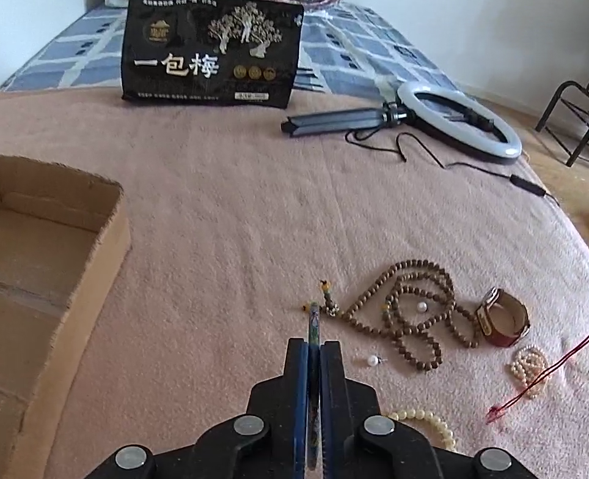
The photo places point [373, 382] at a depth of 261 mm.
Seen from the camera, point [267, 218] lies at a depth of 357 mm.
In this image, the depth of point [514, 122] is roughly 1700 mm.
